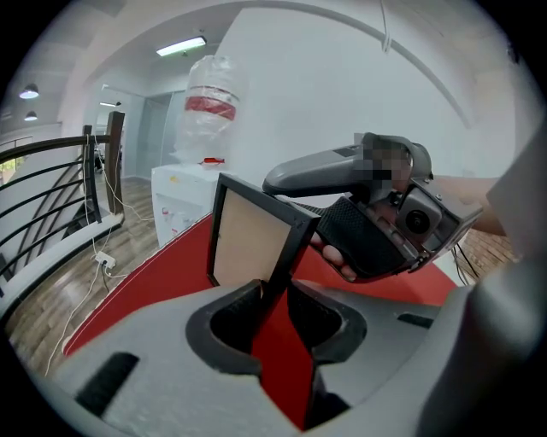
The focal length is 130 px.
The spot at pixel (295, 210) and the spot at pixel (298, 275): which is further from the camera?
the spot at pixel (298, 275)
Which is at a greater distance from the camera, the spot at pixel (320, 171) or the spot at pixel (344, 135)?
the spot at pixel (344, 135)
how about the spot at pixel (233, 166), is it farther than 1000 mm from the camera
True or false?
false
